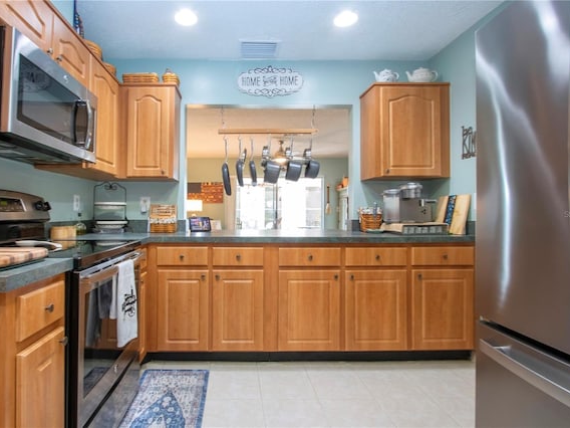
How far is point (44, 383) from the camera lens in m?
1.05

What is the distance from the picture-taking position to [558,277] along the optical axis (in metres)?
0.78

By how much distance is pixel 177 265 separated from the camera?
2271 millimetres

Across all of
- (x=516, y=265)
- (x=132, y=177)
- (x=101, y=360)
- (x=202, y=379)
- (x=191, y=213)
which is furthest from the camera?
(x=191, y=213)

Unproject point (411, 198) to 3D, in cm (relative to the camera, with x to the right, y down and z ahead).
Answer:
(103, -13, 266)

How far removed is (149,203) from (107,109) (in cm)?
86

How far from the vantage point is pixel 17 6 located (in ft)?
4.31

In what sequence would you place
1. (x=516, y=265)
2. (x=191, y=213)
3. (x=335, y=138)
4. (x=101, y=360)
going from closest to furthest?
(x=516, y=265)
(x=101, y=360)
(x=335, y=138)
(x=191, y=213)

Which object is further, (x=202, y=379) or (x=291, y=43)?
(x=291, y=43)

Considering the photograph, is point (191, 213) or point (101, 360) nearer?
point (101, 360)

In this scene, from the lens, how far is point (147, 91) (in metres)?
2.55

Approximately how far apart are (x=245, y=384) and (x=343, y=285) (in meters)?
0.90

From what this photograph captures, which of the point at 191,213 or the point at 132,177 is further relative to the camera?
the point at 191,213

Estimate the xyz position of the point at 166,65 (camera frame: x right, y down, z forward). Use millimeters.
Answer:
(-1042, -1295, 2836)

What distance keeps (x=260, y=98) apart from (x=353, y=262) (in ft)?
5.40

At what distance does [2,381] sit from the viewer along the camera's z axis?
0.90 meters

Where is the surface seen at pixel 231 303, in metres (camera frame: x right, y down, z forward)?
(-0.38, 0.63, 2.28)

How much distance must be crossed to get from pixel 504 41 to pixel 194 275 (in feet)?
6.73

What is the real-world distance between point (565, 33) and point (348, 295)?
1.85 meters

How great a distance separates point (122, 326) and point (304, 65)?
2496 mm

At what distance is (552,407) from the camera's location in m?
0.80

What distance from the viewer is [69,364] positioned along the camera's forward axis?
1206mm

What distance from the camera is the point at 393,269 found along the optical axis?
2.33 meters
